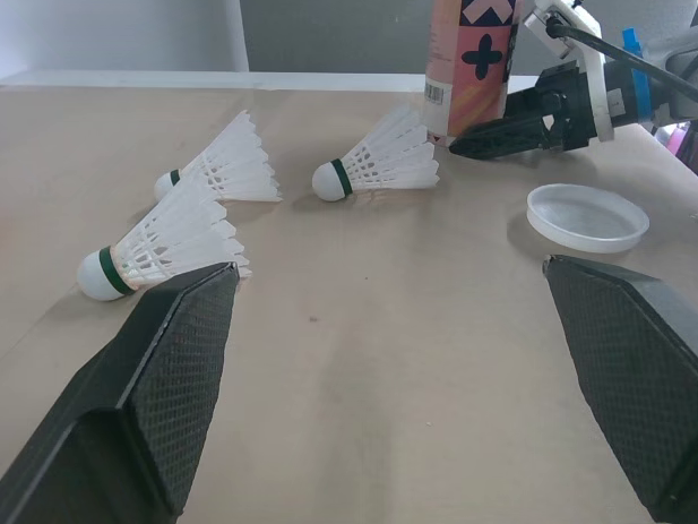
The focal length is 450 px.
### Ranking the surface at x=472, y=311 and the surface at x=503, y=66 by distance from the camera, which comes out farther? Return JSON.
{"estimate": "surface at x=503, y=66"}

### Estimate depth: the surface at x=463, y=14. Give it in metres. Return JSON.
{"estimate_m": 0.321}

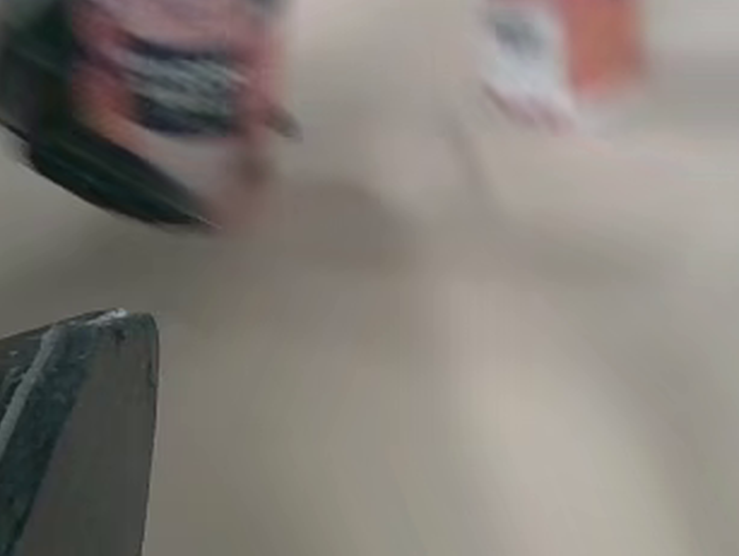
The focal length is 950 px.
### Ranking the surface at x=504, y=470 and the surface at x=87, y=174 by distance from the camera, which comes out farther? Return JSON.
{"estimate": "surface at x=87, y=174"}

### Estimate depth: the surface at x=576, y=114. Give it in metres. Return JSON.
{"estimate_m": 0.373}

